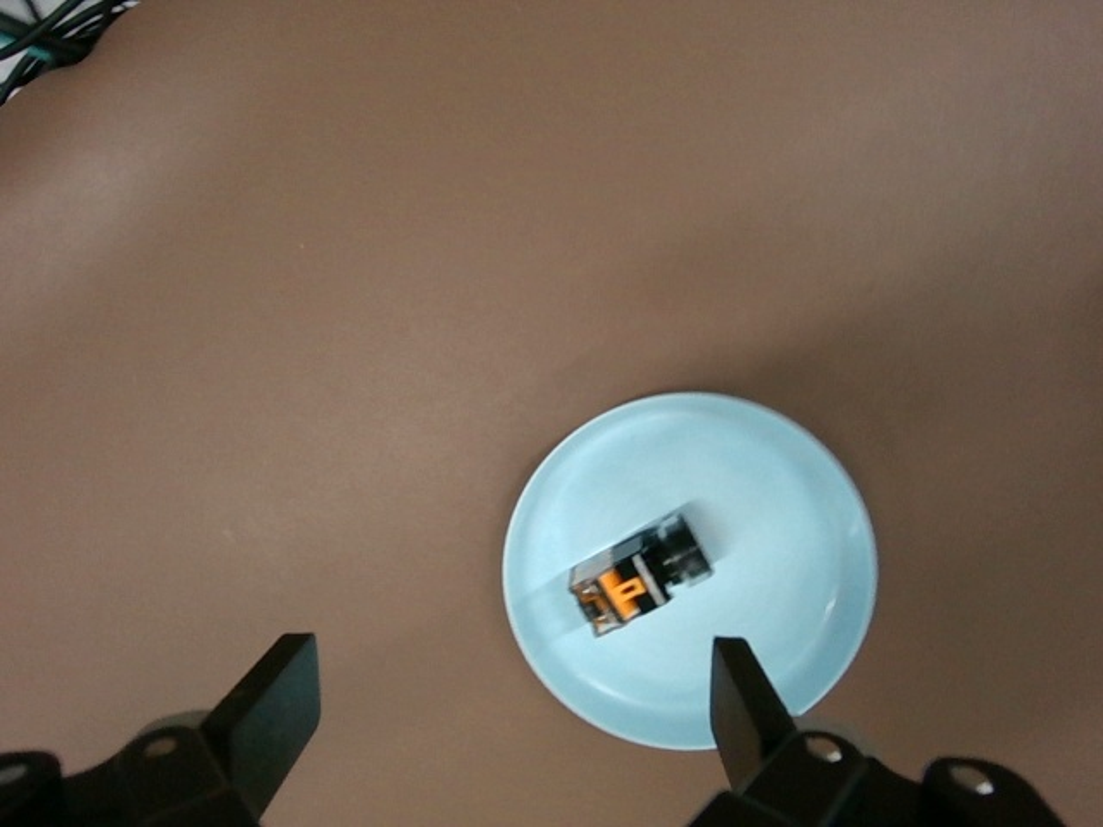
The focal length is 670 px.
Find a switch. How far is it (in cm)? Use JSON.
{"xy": [638, 578], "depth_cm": 31.9}
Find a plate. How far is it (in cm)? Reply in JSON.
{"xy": [767, 500], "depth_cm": 33.9}
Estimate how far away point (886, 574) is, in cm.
34.6
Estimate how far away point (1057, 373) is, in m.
0.329
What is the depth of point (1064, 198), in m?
0.320
